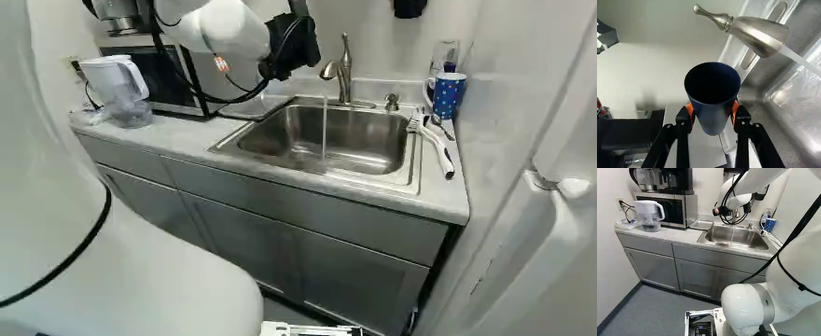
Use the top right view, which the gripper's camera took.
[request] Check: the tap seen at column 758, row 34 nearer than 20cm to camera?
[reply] yes
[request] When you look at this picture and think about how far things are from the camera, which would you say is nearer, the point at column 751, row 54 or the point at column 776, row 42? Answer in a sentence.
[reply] The point at column 776, row 42 is nearer.
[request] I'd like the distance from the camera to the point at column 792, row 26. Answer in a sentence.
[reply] The depth is 27.5cm.
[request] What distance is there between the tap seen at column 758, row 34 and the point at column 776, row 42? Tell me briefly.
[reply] Straight line: 2.9cm.
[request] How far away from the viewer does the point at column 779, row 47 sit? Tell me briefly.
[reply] Roughly 11.8cm from the viewpoint.
